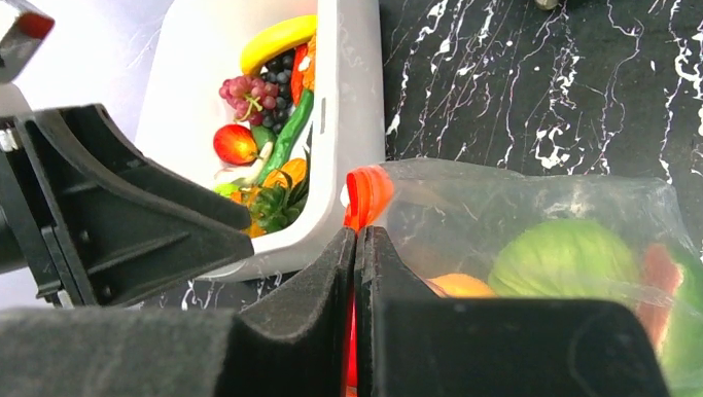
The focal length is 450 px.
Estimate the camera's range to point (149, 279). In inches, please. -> roughly 9.2 inches
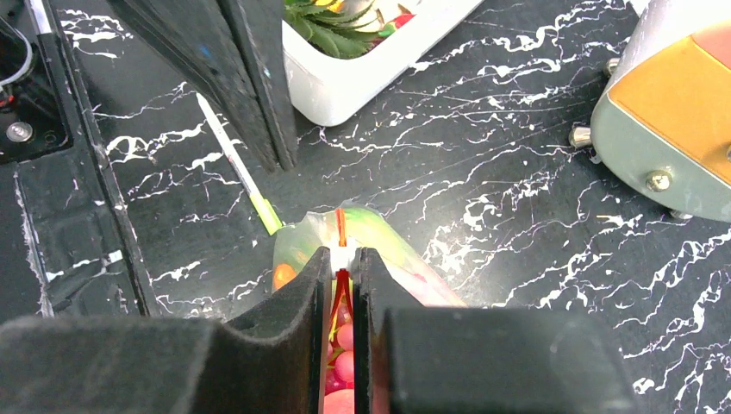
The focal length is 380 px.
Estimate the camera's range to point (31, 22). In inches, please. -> roughly 14.6 inches
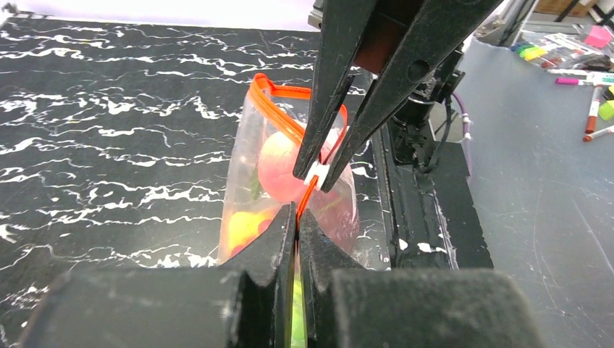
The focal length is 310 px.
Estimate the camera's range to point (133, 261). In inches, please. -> roughly 14.8 inches
